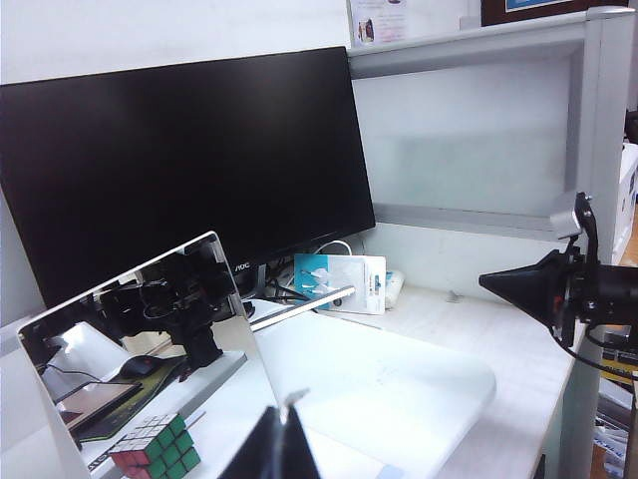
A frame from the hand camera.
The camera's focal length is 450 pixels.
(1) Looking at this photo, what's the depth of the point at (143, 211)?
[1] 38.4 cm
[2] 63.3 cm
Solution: [2] 63.3 cm
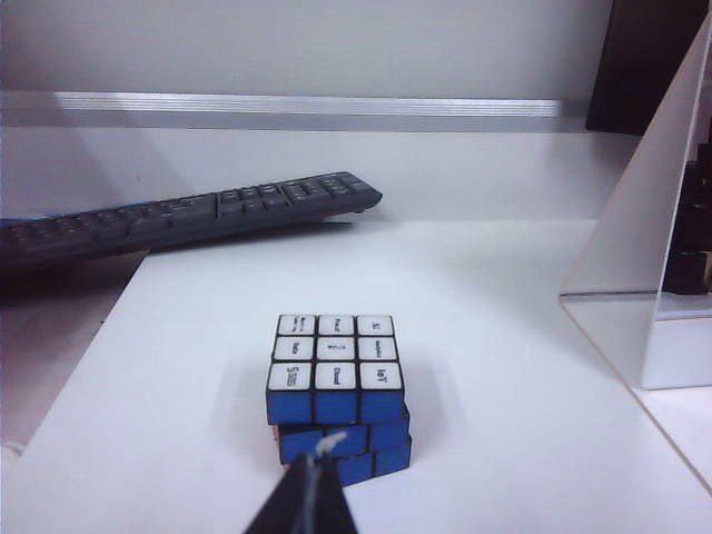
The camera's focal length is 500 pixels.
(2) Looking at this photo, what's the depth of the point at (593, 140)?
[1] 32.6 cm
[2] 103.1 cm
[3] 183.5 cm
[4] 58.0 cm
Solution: [4] 58.0 cm
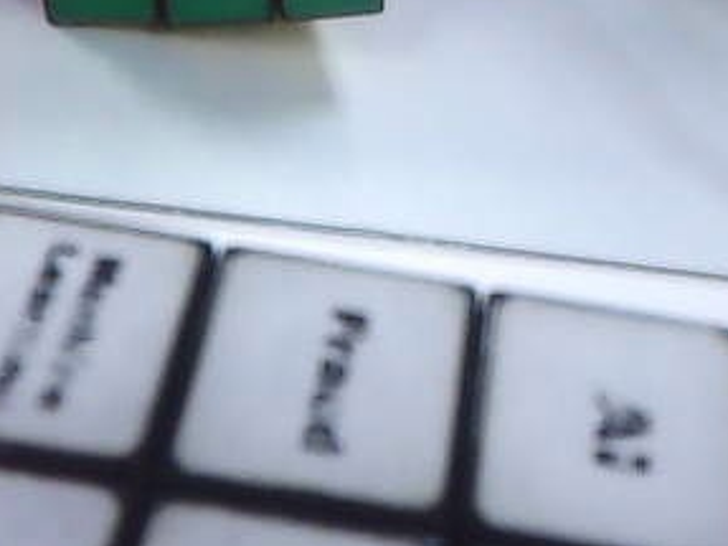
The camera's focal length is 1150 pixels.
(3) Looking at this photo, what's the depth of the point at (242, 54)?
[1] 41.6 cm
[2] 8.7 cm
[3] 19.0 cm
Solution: [3] 19.0 cm
